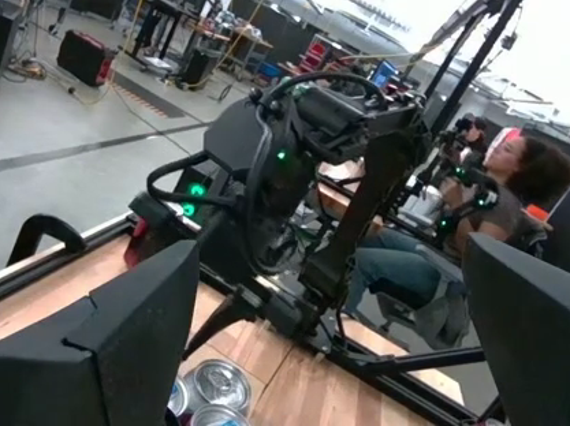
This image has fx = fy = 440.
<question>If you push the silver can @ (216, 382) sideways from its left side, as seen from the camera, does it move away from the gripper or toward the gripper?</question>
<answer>Toward the gripper.</answer>
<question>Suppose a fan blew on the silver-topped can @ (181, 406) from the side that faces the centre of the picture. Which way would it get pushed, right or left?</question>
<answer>Left.</answer>
